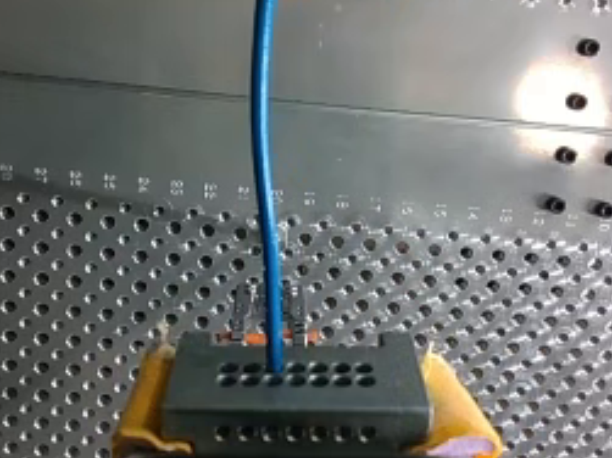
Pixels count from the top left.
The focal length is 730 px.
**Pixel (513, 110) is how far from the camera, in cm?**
43.5

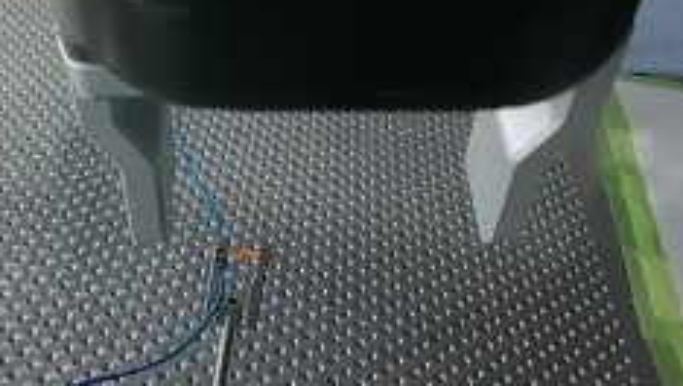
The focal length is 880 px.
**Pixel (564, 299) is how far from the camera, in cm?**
76.5

